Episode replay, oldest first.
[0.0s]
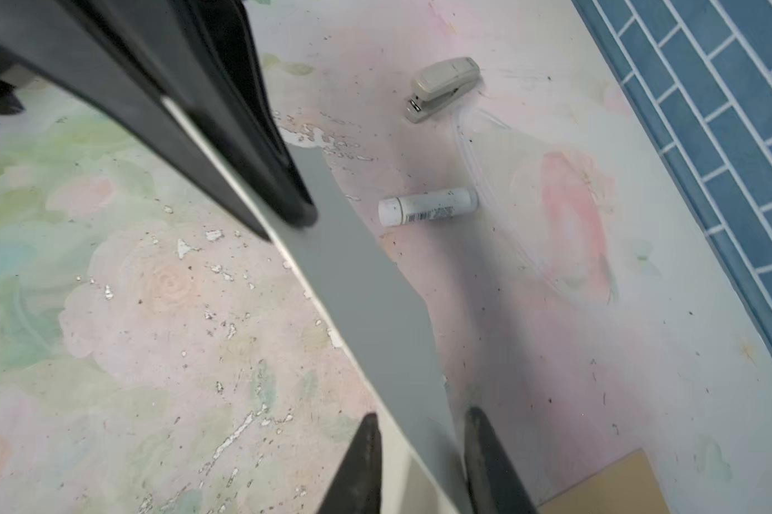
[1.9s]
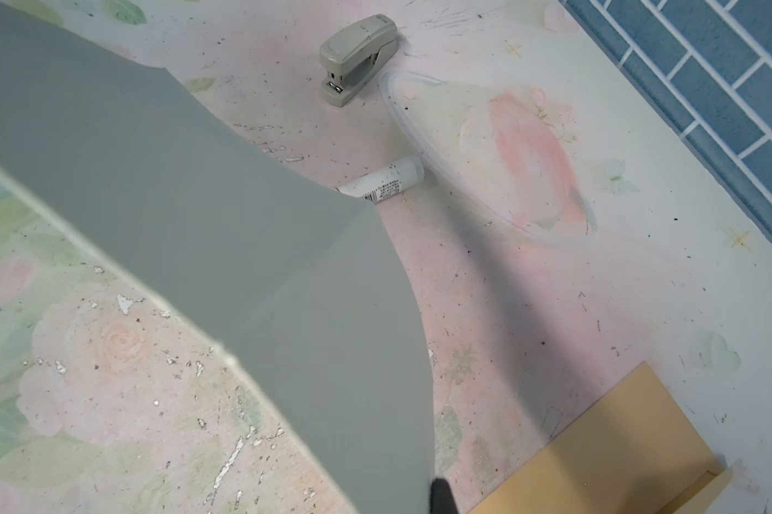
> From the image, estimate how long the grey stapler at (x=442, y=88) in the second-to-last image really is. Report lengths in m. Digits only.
0.097
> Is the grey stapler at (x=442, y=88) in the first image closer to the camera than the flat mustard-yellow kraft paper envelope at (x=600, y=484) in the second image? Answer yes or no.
No.
